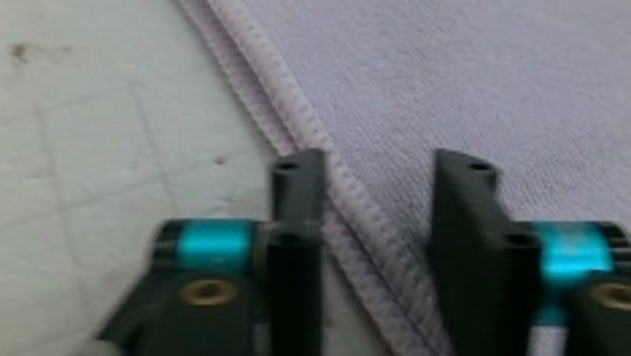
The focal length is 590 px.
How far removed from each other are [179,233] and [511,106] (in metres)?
0.08

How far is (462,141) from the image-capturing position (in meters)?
0.12

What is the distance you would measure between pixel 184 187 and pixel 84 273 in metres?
0.02

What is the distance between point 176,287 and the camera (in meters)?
0.07

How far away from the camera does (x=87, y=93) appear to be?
0.12 meters

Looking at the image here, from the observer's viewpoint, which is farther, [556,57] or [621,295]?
[556,57]

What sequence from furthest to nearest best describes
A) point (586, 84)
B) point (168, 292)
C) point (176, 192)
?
1. point (586, 84)
2. point (176, 192)
3. point (168, 292)

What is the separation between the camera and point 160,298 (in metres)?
0.07

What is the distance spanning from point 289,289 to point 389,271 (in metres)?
0.03

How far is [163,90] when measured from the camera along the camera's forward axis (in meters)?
0.13

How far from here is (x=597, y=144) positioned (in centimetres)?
12.9

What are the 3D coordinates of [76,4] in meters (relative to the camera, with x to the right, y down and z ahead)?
(-0.056, -0.041, 0.138)

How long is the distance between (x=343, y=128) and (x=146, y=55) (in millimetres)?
51

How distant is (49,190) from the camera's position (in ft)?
0.37

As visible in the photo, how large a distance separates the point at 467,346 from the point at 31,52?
10.9 cm

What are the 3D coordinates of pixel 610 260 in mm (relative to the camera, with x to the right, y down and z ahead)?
(39, 11, 78)

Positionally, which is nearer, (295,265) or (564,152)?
(295,265)

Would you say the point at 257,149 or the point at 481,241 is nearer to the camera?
the point at 481,241

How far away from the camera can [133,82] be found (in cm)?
12.8

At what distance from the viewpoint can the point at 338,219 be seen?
9.9cm

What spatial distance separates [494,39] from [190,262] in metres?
0.10

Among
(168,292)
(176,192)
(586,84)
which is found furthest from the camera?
(586,84)

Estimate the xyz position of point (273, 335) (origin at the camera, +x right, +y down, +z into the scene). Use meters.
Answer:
(-0.005, 0.020, 0.076)
